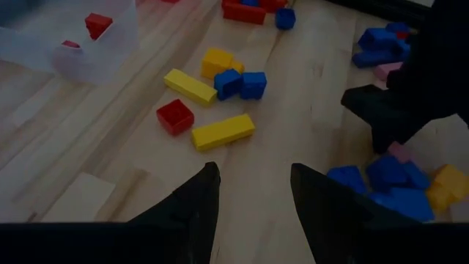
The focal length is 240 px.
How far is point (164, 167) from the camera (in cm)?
26.8
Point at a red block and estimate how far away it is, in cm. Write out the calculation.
Position in the image: (174, 116)
Edges: (162, 125), (189, 109)
Apparent size = sqrt((189 - 162)^2 + (125 - 109)^2) = 31 px
True size: about 3.7 cm
Depth = focal length * true size / apparent size = 240 * 3.7 / 31 = 28.6 cm
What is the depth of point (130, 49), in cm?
35.9
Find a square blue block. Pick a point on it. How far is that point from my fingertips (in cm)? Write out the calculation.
Where the fingertips would meet: pixel (258, 175), depth: about 11.0 cm
Square blue block: pixel (254, 79), depth: about 31.7 cm
Ahead = object depth - fingertip depth = 31.7 - 11.0 = 20.7 cm
Right of the fingertips: about 1.4 cm
Down from the fingertips: about -9.2 cm
Straight-line distance = sqrt(ahead^2 + right^2 + down^2) = sqrt(20.7^2 + 1.4^2 + (-9.2)^2) = 22.7 cm
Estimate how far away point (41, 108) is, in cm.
28.6
